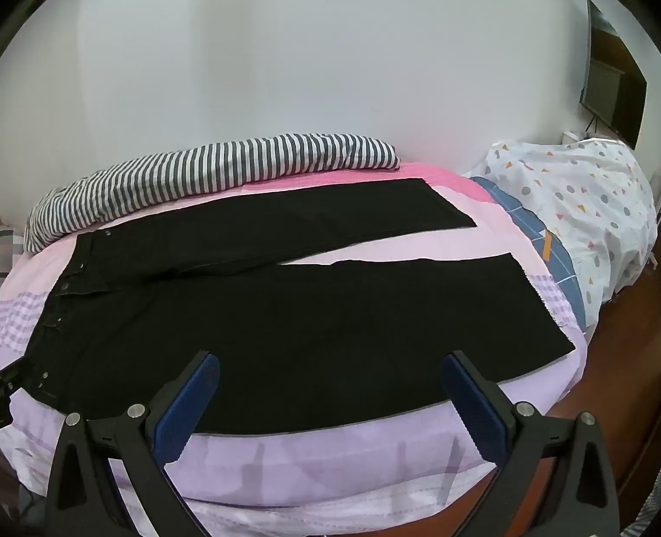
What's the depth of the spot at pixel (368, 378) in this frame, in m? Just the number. 0.226
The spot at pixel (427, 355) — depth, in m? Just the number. 0.243
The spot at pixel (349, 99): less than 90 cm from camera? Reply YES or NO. YES
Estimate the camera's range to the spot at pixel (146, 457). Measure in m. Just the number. 0.040
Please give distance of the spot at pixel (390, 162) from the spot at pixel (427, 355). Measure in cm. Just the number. 45.7
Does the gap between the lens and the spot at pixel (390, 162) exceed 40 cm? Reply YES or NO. YES
